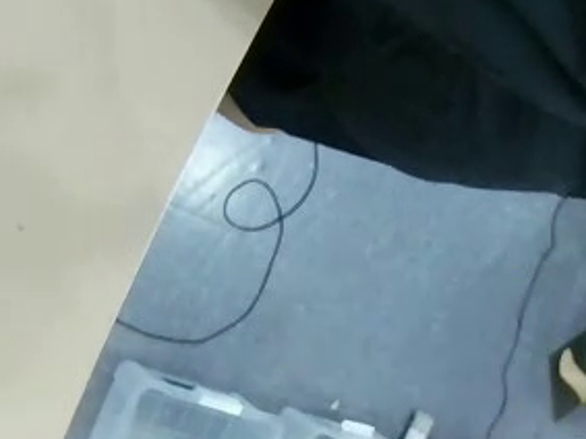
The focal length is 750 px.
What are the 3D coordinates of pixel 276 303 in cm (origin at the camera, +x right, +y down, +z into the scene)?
(-3.8, 18.6, 168.3)

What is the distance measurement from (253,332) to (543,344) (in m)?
0.96

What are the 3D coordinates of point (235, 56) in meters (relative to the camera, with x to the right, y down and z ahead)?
(-0.045, -0.124, 0.566)

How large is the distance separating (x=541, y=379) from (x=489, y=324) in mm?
342

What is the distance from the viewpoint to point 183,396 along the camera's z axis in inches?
60.05

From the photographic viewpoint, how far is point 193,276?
62.05 inches

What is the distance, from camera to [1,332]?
0.53 meters

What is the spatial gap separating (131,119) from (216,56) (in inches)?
3.12

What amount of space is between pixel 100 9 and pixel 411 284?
4.709 ft

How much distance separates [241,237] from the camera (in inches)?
63.29

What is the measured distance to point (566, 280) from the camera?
83.29 inches

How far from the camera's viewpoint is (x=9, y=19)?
1.579 ft

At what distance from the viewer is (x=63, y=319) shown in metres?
0.55

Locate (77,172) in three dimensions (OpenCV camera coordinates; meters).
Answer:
(-0.155, -0.035, 0.529)

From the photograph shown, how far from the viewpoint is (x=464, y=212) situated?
187.4 centimetres

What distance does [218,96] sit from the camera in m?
0.57

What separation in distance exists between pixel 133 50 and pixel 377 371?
4.767ft
